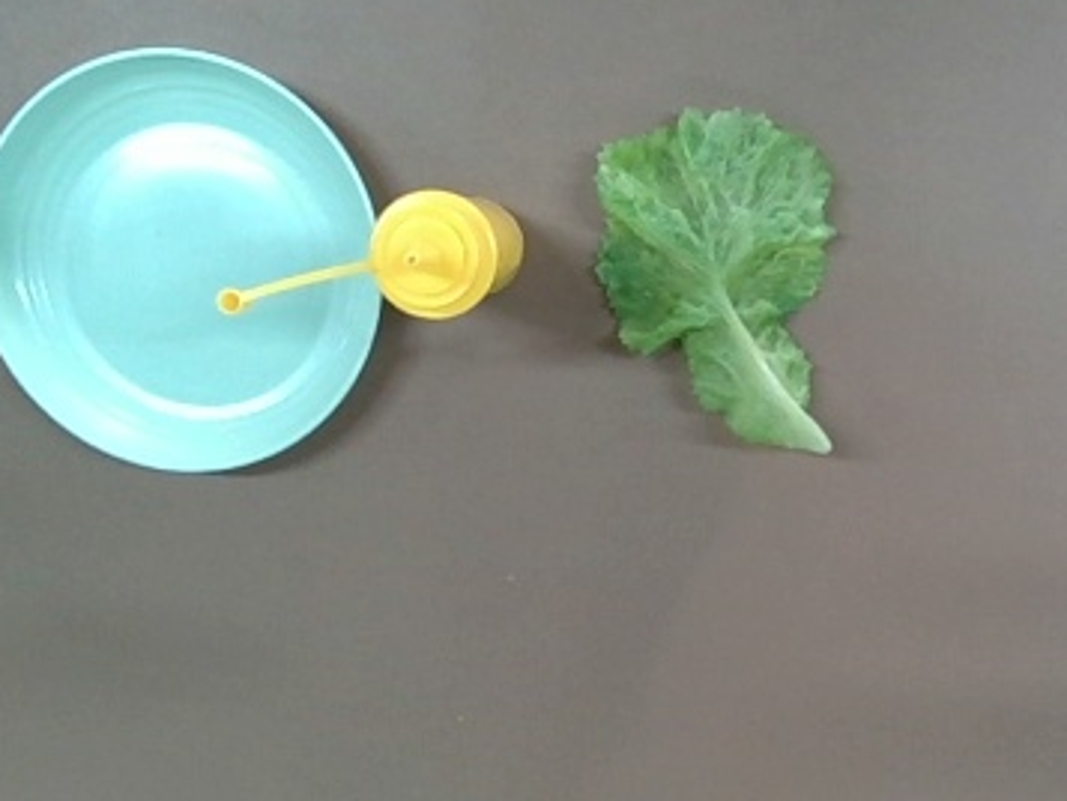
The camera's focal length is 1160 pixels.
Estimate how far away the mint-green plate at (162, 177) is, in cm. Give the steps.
Physical size ≈ 20.1 cm
Edge pixels: (158, 48), (189, 471)
Size in the image = √((189 − 158)² + (471 − 48)²) = 424 px
Depth = focal length × physical size / size in the image = 1160 × 20.1 / 424 = 55.0 cm
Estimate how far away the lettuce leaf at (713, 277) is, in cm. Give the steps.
Physical size ≈ 14.1 cm
Edge pixels: (712, 409), (716, 110)
Size in the image = √((716 − 712)² + (409 − 110)²) = 299 px
Depth = focal length × physical size / size in the image = 1160 × 14.1 / 299 = 54.7 cm
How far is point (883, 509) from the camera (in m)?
0.587
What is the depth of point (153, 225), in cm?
56.3
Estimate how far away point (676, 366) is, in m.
0.576
